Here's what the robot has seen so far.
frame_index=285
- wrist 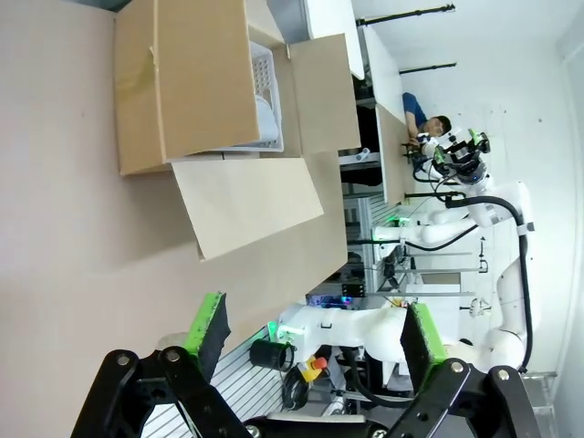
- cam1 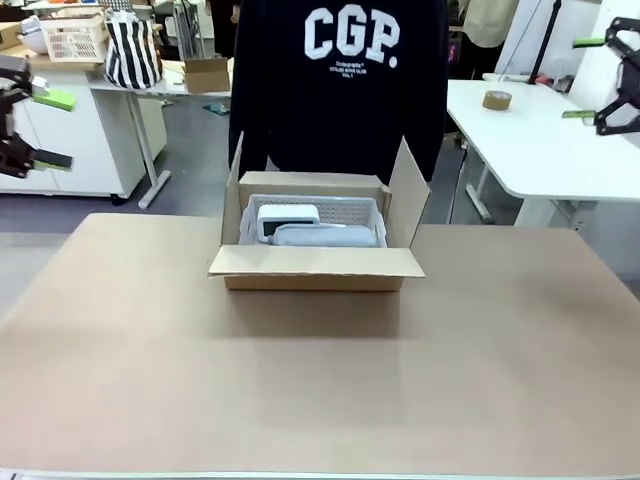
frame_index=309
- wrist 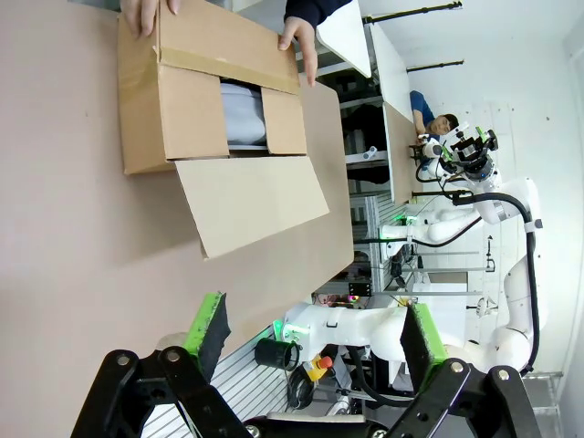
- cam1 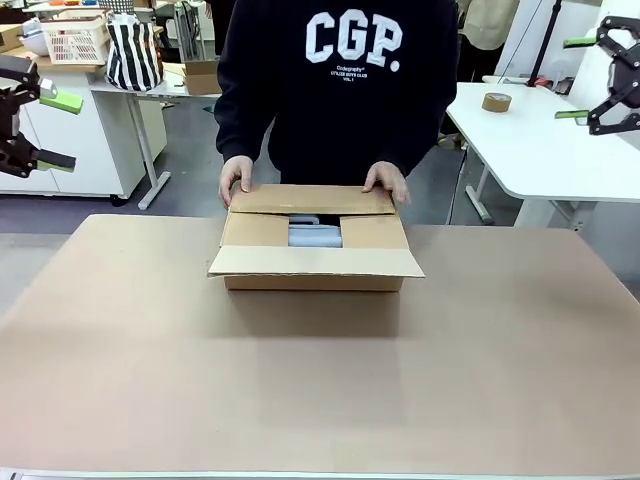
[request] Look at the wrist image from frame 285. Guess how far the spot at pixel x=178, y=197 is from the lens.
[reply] Roughly 0.512 metres.
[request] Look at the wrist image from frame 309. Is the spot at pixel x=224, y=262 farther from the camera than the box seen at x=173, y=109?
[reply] Yes.
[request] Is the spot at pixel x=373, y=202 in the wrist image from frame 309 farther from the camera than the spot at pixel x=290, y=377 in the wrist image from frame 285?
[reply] Yes.
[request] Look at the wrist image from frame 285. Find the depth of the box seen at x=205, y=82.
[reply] Roughly 0.325 metres.
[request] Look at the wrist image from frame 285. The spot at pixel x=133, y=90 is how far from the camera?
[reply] Roughly 0.379 metres.
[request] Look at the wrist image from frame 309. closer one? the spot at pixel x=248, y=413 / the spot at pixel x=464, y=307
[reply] The spot at pixel x=248, y=413.
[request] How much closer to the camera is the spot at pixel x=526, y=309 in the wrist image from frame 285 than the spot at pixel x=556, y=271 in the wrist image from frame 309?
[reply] 2.214 metres.
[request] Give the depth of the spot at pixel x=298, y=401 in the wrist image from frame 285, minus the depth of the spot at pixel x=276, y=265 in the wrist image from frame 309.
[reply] 0.308 metres.
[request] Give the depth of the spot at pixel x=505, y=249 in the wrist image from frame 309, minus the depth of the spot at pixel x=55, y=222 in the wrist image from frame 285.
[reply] 2.736 metres.
